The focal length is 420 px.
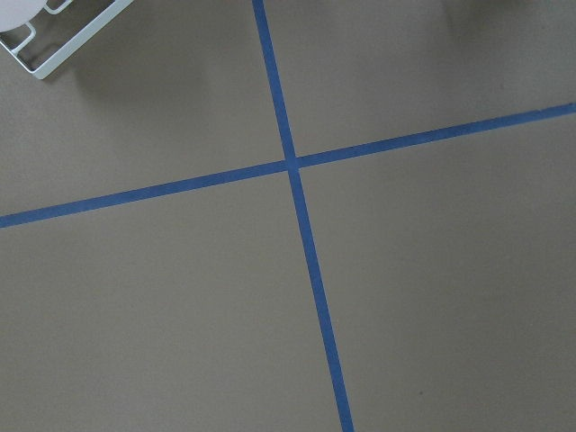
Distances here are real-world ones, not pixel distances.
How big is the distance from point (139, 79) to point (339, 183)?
0.659ft

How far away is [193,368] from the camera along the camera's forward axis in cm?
35.7

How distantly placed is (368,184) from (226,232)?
0.133 metres

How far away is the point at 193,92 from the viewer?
1.230ft

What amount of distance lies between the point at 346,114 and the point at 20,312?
0.332 m

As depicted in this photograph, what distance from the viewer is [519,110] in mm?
382

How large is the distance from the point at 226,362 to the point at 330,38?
0.303m

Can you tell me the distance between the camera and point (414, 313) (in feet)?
1.200

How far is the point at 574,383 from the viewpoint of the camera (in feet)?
1.199

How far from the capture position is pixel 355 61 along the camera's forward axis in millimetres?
381

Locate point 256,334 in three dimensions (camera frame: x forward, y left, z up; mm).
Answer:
(361, 27, -100)

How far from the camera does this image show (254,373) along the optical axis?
359 millimetres

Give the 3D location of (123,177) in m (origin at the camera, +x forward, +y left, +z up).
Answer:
(0.367, 0.144, 0.036)

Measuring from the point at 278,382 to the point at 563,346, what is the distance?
0.253 meters

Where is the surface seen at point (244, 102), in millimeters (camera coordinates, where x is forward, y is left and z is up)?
(375, 40, 104)

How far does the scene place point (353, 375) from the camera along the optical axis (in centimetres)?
36.1

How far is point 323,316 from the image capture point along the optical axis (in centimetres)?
36.4

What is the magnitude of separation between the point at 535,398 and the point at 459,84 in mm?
287
